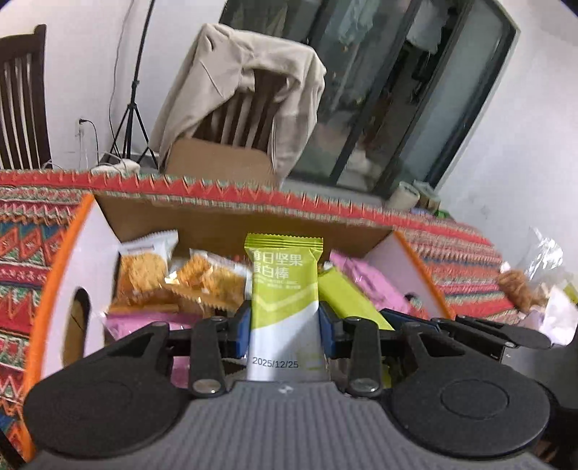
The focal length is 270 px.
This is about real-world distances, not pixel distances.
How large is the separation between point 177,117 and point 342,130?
4.921 feet

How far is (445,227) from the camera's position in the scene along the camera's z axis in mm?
541

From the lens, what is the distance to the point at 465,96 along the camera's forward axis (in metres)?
1.732

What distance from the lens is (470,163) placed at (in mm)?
2073

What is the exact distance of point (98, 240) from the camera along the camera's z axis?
18.1 centimetres

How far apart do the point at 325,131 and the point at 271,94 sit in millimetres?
1258

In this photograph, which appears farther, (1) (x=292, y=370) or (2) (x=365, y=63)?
(2) (x=365, y=63)

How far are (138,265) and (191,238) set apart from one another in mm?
60

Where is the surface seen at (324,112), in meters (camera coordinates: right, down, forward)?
(0.302, -1.041, 1.997)

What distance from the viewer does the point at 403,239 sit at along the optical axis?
0.288m

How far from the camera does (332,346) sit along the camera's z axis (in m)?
0.098

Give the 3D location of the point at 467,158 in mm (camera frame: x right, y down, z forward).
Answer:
(1738, -795, 2079)

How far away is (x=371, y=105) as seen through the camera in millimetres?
1707

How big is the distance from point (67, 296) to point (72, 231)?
4.9 cm

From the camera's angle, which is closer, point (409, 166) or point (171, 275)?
point (171, 275)

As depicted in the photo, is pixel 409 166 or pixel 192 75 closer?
pixel 192 75

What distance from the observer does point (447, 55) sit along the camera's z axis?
145.5 centimetres

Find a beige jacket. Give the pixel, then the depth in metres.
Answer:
(220, 69), 0.747 metres

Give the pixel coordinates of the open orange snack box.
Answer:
[54, 267]

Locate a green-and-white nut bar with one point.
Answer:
(284, 289)
